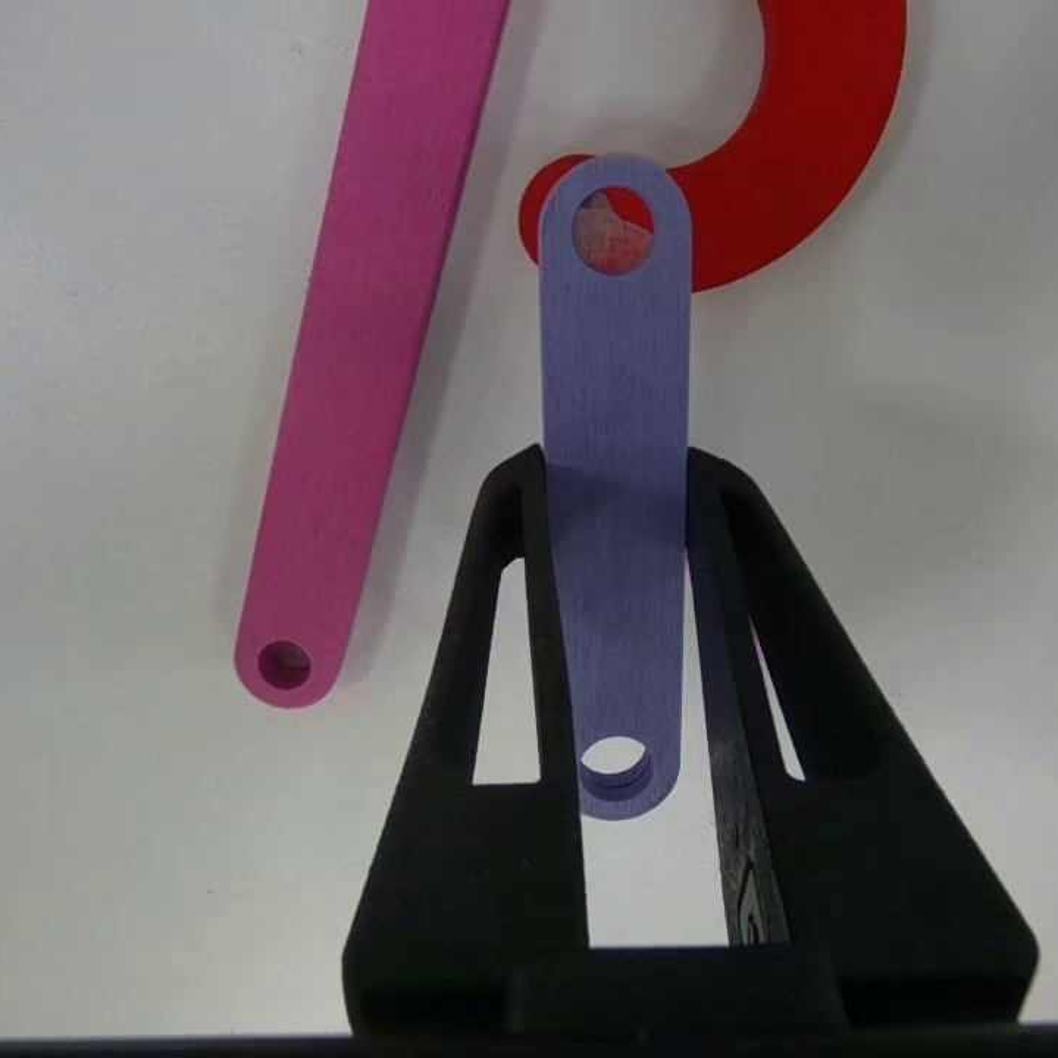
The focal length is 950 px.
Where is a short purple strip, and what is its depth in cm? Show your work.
Position in the image: (613, 369)
Opposite edges: (547, 487), (685, 487)
Apparent size = 685 - 547 = 138 px
Real size: about 1.7 cm
Depth = focal length * real size / apparent size = 950 * 1.7 / 138 = 11.7 cm
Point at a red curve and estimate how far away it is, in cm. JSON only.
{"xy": [810, 163], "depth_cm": 13.5}
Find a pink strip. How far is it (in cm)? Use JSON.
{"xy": [376, 338], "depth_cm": 14.6}
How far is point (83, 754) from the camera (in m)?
0.175
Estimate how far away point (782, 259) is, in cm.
14.6
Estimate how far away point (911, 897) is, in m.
0.068
